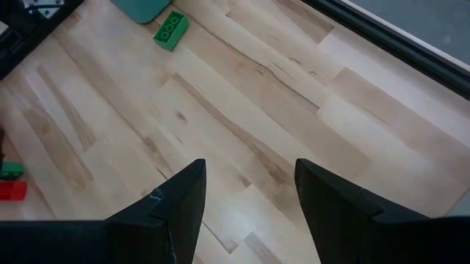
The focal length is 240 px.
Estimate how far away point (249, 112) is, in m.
0.363
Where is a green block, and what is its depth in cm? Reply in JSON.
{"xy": [169, 35], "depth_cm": 40.8}
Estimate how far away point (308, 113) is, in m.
0.344
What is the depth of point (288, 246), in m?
0.304
